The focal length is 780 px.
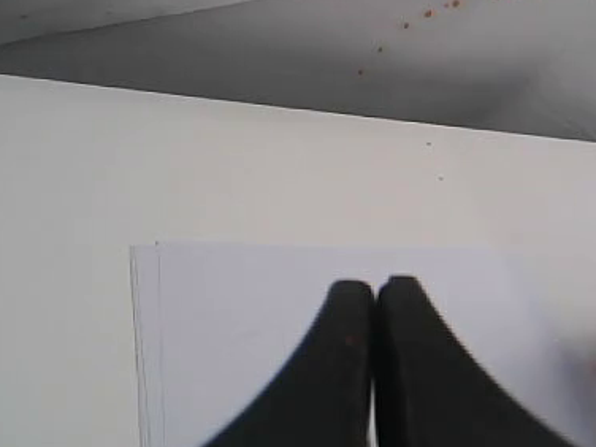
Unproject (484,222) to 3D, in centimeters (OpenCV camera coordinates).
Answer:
(16.2, 0.0, 67.1)

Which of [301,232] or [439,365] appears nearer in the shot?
[439,365]

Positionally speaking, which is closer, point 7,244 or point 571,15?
point 7,244

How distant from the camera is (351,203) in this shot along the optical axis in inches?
25.32

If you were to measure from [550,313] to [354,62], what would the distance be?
337 mm

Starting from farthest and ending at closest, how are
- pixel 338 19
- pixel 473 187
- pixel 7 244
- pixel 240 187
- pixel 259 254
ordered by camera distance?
pixel 338 19, pixel 473 187, pixel 240 187, pixel 259 254, pixel 7 244

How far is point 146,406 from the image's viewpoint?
1.530 ft

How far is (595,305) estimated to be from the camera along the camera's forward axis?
62.6 cm

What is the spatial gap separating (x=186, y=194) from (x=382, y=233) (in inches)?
6.19

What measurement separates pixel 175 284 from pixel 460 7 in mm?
423

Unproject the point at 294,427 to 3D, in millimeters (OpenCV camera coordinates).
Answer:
(0, 19, 77)

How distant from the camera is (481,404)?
3.19 inches

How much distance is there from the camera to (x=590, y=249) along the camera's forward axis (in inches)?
26.81

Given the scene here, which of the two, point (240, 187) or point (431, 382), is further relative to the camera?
point (240, 187)

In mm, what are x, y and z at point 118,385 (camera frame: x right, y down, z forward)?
(-102, 92, 472)

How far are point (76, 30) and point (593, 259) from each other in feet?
1.675

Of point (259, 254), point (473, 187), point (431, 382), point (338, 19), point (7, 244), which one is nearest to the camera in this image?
point (431, 382)

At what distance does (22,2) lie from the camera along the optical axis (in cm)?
70.0

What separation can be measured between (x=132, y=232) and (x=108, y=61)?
0.872ft

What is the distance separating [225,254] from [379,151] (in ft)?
0.685

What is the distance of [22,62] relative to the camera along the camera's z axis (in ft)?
2.452

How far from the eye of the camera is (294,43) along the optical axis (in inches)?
30.44

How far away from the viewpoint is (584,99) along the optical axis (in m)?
0.870
